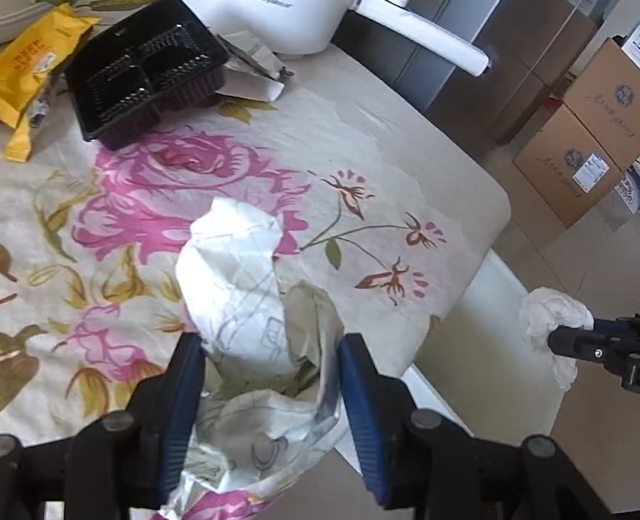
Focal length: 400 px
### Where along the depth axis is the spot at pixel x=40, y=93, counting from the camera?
22.1 cm

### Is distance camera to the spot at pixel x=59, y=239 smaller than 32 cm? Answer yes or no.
yes

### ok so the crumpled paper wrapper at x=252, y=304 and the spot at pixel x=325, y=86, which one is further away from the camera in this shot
the spot at pixel x=325, y=86

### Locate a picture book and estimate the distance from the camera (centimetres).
not in frame

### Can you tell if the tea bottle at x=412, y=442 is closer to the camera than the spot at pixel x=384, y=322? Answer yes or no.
not visible

